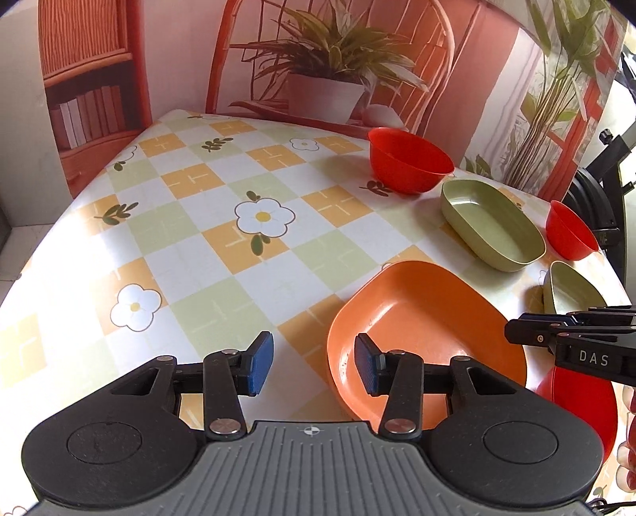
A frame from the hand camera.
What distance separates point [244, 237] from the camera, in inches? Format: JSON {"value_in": 10.3}
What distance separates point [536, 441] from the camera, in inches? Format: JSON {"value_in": 1.7}
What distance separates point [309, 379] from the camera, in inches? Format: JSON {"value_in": 7.5}
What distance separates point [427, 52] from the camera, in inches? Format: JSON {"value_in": 15.8}
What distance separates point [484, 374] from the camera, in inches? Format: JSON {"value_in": 3.1}
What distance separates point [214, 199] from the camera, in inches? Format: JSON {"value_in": 11.3}
